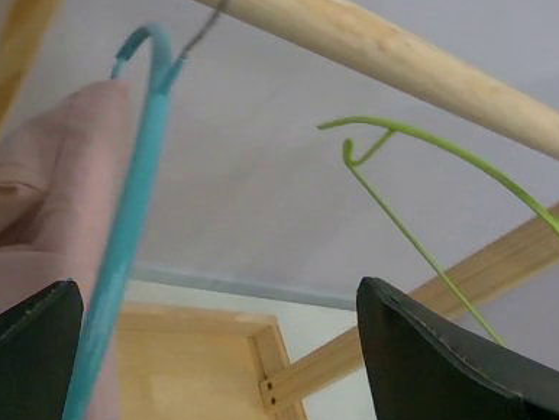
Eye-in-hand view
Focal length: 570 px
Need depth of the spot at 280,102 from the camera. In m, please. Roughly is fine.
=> 0.67 m.
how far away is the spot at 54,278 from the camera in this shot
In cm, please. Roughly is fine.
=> 28 cm.
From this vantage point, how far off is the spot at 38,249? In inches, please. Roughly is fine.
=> 12 in.
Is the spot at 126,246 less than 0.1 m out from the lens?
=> No.
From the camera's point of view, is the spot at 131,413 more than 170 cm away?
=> No.
